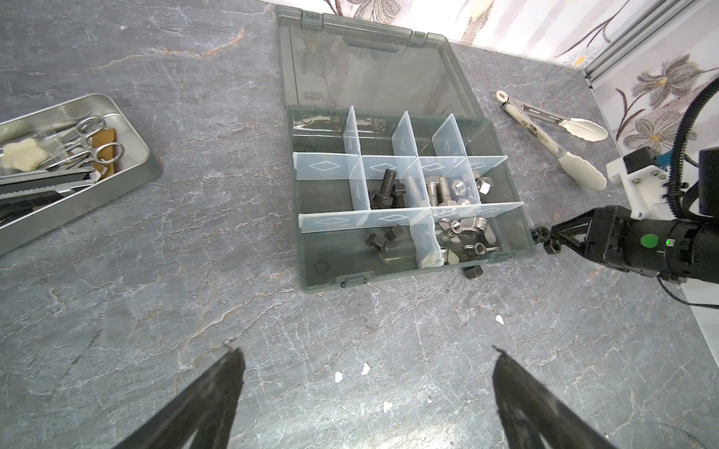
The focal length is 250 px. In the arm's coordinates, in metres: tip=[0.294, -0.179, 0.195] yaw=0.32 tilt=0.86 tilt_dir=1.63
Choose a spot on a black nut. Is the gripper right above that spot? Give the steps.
Black nut: at (375, 240)
Going straight down, the gripper lands at: (311, 337)
Gap right in the picture ~ 0.064 m
Gap up in the picture ~ 0.098 m
Picture right, in the arm's axes = (cos(yaw), sin(yaw)) = (cos(0.32), sin(0.32)) = (0.949, 0.315)
Picture up, in the arm's axes = (-sin(yaw), cos(yaw)) = (-0.315, 0.949)
Move = gap right * picture right + gap up * picture up = 0.064 * (0.949, 0.315) + 0.098 * (-0.315, 0.949) = (0.030, 0.113) m
Target = tip + move = (0.294, -0.179) + (0.030, 0.113) = (0.324, -0.066) m
Distance to move = sqrt(0.030**2 + 0.113**2) = 0.117 m
Lined up (within 0.02 m)? 0.117 >= 0.02, so no
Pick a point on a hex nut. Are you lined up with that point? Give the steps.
Hex nut: at (470, 275)
Going straight down, the gripper lands at: (311, 337)
Gap right in the picture ~ 0.195 m
Gap up in the picture ~ 0.068 m
Picture right, in the arm's axes = (cos(yaw), sin(yaw)) = (cos(0.32), sin(0.32)) = (0.949, 0.315)
Picture up, in the arm's axes = (-sin(yaw), cos(yaw)) = (-0.315, 0.949)
Move = gap right * picture right + gap up * picture up = 0.195 * (0.949, 0.315) + 0.068 * (-0.315, 0.949) = (0.164, 0.126) m
Target = tip + move = (0.294, -0.179) + (0.164, 0.126) = (0.458, -0.053) m
Distance to move = sqrt(0.164**2 + 0.126**2) = 0.207 m
Lined up (within 0.02 m)? 0.207 >= 0.02, so no
